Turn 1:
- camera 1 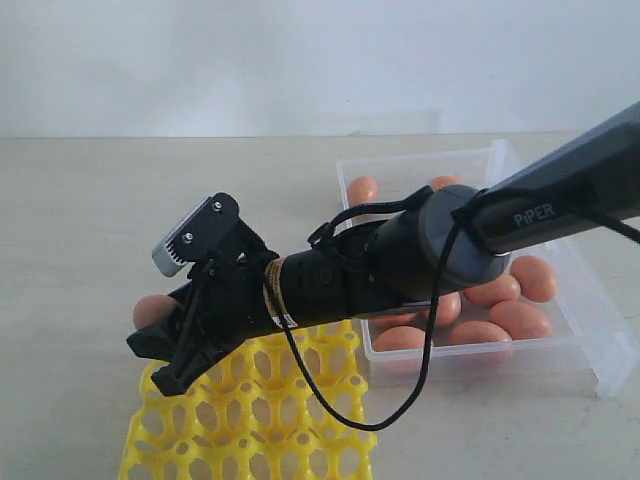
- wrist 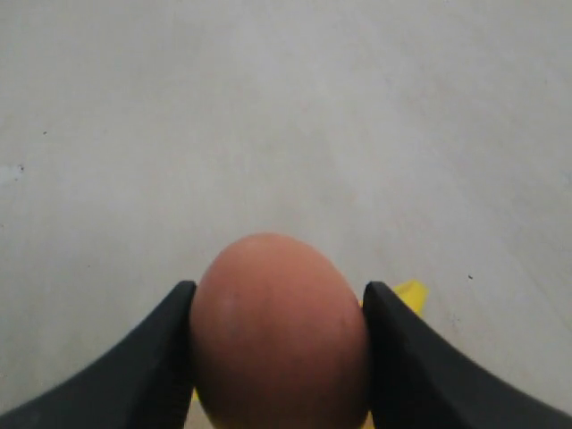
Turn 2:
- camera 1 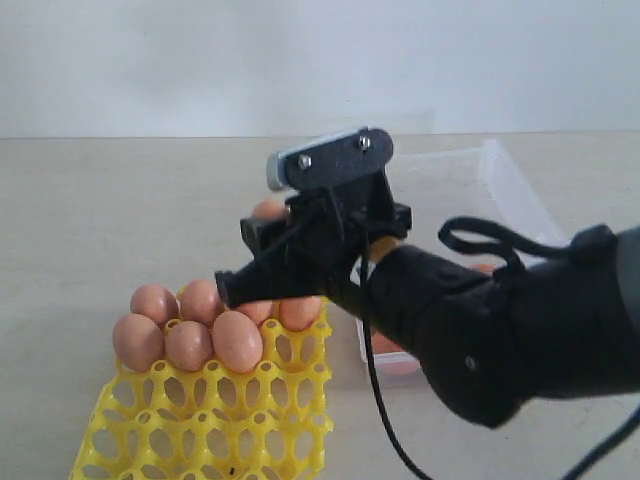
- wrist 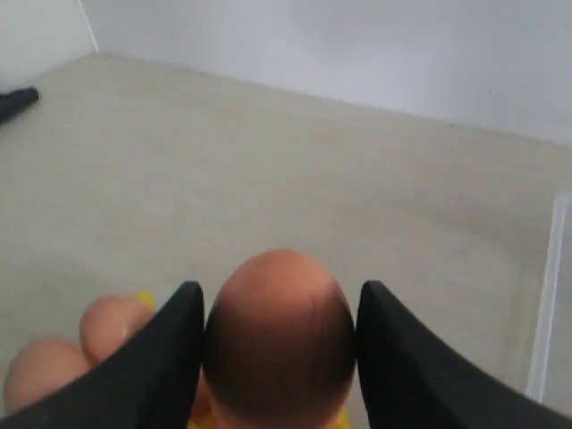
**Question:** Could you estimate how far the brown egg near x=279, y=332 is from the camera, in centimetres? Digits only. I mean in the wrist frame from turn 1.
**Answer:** 8.5

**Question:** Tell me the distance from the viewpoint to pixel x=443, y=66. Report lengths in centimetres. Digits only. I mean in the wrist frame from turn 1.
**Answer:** 31.7

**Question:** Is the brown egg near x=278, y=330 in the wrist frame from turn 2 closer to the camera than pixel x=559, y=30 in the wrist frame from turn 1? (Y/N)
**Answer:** Y.

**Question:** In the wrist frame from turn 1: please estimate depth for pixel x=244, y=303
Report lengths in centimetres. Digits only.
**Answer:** 8.8

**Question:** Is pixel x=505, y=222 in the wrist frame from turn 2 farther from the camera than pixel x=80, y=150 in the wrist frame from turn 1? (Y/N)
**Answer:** Y.

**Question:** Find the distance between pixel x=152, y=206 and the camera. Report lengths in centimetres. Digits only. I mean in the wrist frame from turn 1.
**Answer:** 27.0

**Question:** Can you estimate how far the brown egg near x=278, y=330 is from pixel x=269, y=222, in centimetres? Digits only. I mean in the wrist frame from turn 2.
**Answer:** 30.3

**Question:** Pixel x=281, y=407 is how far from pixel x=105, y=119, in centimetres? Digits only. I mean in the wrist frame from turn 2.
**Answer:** 59.2

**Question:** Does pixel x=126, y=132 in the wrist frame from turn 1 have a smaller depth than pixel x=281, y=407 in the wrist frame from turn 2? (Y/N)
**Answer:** N.

